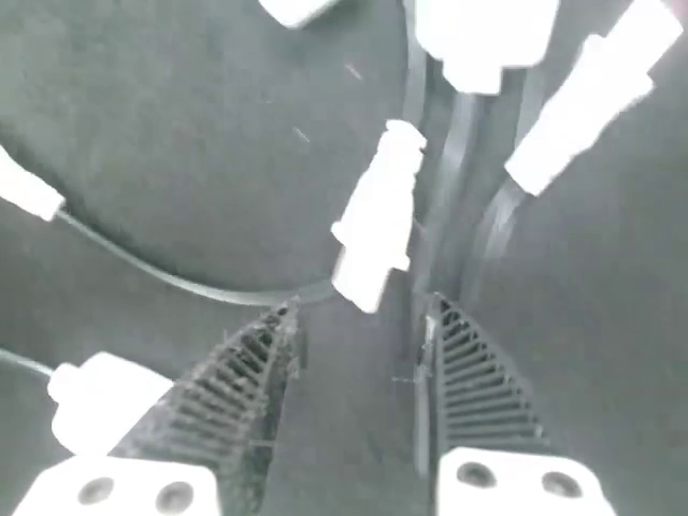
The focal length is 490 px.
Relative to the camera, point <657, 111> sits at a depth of 15.2 centimetres.
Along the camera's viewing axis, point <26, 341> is 17.3 centimetres out.
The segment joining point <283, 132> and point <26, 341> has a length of 11.7 centimetres.
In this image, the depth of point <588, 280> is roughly 16.9 centimetres.
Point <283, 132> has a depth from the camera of 15.2 centimetres.
